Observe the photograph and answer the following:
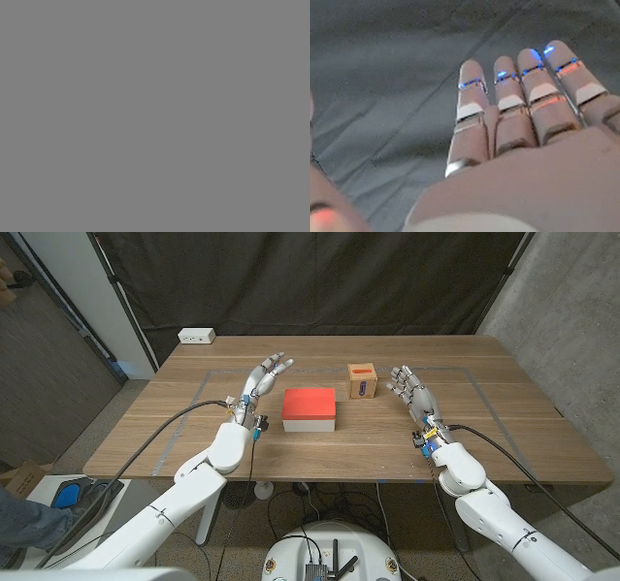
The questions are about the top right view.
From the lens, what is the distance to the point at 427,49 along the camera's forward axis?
28.06 inches

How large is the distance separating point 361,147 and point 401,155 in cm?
11.4

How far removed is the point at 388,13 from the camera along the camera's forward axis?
0.726 m

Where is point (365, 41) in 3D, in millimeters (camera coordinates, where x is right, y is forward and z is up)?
(-241, 760, 169)

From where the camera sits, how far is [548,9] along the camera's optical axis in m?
0.613

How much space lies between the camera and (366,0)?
2.421ft

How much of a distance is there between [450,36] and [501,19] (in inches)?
4.62

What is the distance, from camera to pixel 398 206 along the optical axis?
2.680 feet

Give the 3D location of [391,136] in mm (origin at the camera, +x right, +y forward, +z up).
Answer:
(-177, 787, -40)

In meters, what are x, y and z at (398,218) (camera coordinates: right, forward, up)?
(-0.162, 0.822, -0.223)

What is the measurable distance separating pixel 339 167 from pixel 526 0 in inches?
23.88

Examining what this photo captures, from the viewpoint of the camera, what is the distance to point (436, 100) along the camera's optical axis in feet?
2.394

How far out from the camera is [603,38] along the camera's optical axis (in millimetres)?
595

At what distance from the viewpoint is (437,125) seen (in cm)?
74.2

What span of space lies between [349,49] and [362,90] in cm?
9.7

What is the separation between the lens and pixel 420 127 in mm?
757

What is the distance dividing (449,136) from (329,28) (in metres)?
0.393
